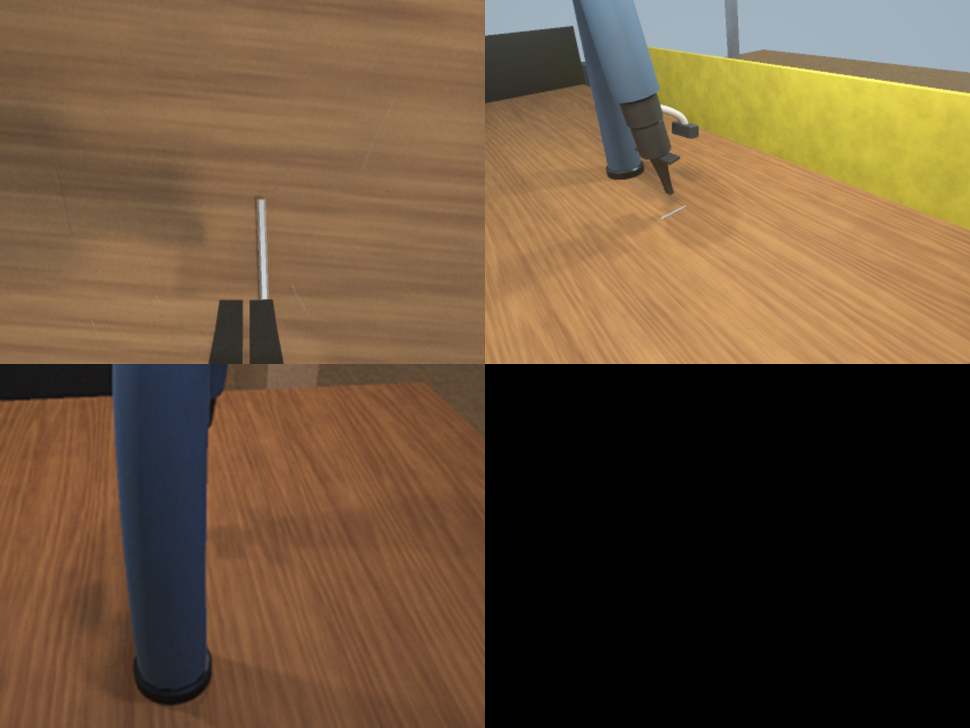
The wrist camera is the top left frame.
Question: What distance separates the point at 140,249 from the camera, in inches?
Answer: Close to 5.7 inches.

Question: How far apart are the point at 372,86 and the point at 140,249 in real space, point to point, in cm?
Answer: Around 11.5 centimeters.

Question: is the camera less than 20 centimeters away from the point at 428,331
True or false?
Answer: true

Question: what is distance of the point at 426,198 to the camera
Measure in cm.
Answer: Its depth is about 14.2 centimeters.

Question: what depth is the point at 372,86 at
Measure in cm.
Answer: 13.6 centimeters or so.

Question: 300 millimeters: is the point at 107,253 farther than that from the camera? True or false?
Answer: false

